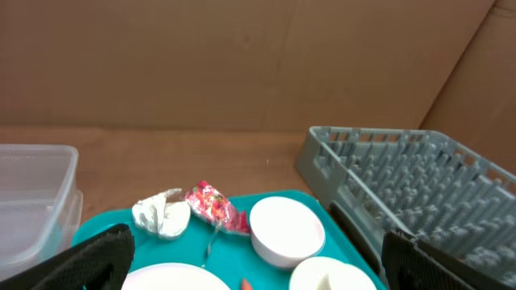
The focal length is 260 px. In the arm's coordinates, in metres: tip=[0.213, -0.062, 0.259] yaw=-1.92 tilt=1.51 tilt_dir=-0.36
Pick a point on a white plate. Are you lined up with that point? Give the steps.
White plate: at (165, 276)
Where the gripper would land if it went straight down: below the image
Error right in the image ≈ -0.060 m
Error up in the image ≈ 0.137 m
Image right, in the arm's axes = (cos(yaw), sin(yaw)) = (cos(-1.92), sin(-1.92)) = (-0.342, -0.940)
Image up, in the arm's axes = (-sin(yaw), cos(yaw)) = (0.940, -0.342)
Move = error right * image right + error up * image up = -0.060 * (-0.342, -0.940) + 0.137 * (0.940, -0.342) = (0.149, 0.010) m
Target = tip + move = (0.213, -0.062) + (0.149, 0.010) = (0.362, -0.052) m
Length of the move = sqrt(0.149^2 + 0.010^2) = 0.149 m
Lined up (within 0.02 m)? 0.149 >= 0.02, so no
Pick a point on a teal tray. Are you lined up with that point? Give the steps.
Teal tray: at (235, 263)
Where the gripper would land if it went straight down: below the image
Error right in the image ≈ 0.030 m
Error up in the image ≈ 0.183 m
Image right, in the arm's axes = (cos(yaw), sin(yaw)) = (cos(-1.92), sin(-1.92)) = (-0.342, -0.940)
Image up, in the arm's axes = (-sin(yaw), cos(yaw)) = (0.940, -0.342)
Move = error right * image right + error up * image up = 0.030 * (-0.342, -0.940) + 0.183 * (0.940, -0.342) = (0.162, -0.091) m
Target = tip + move = (0.213, -0.062) + (0.162, -0.091) = (0.375, -0.153) m
Length of the move = sqrt(0.162^2 + (-0.091)^2) = 0.186 m
Lined up (within 0.02 m)? 0.186 >= 0.02, so no
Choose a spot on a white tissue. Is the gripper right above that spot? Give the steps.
White tissue: at (160, 217)
Where the gripper would land if it went straight down: below the image
Error right in the image ≈ -0.089 m
Error up in the image ≈ 0.201 m
Image right, in the arm's axes = (cos(yaw), sin(yaw)) = (cos(-1.92), sin(-1.92)) = (-0.342, -0.940)
Image up, in the arm's axes = (-sin(yaw), cos(yaw)) = (0.940, -0.342)
Move = error right * image right + error up * image up = -0.089 * (-0.342, -0.940) + 0.201 * (0.940, -0.342) = (0.219, 0.015) m
Target = tip + move = (0.213, -0.062) + (0.219, 0.015) = (0.432, -0.047) m
Length of the move = sqrt(0.219^2 + 0.015^2) = 0.220 m
Lined up (within 0.02 m)? 0.220 >= 0.02, so no
